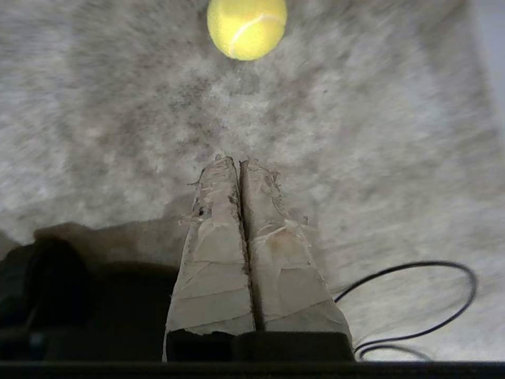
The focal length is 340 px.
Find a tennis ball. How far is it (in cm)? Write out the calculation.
Location: (245, 21)
Edges: (209, 30), (283, 30)
Apparent span = 283 - 209 = 74 px
True span: about 6.1 cm
Depth = focal length * true span / apparent span = 340 * 6.1 / 74 = 28.0 cm
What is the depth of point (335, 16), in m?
0.309
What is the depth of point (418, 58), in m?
0.332
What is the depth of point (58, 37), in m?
0.325
